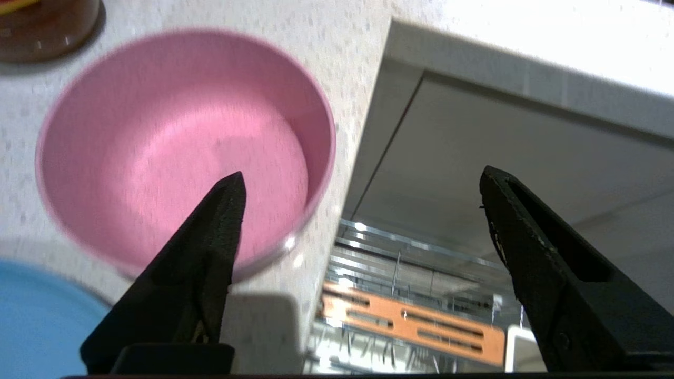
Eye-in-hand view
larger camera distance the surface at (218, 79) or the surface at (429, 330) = surface at (429, 330)
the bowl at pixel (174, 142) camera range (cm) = 20
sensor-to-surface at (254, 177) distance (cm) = 20
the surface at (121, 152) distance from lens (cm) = 18
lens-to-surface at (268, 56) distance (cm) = 18
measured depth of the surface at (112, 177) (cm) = 18
